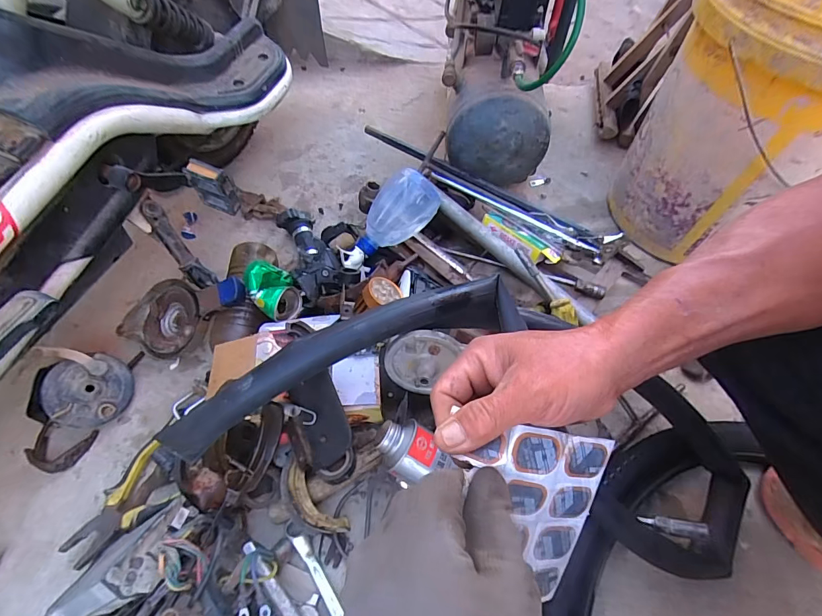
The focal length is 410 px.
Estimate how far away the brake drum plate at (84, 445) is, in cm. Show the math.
Edge pixels: (140, 351), (73, 466)
Physical size ~ 17.7 cm
Apparent size = sqrt((140 - 73)**2 + (466 - 351)**2) = 133 px
Depth = focal length * physical size / apparent size = 410 * 17.7 / 133 = 54.6 cm
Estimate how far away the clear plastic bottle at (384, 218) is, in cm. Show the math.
Edge pixels: (428, 179), (342, 266)
Physical size ~ 19.0 cm
Apparent size = sqrt((428 - 342)**2 + (266 - 179)**2) = 122 px
Depth = focal length * physical size / apparent size = 410 * 19.0 / 122 = 63.9 cm
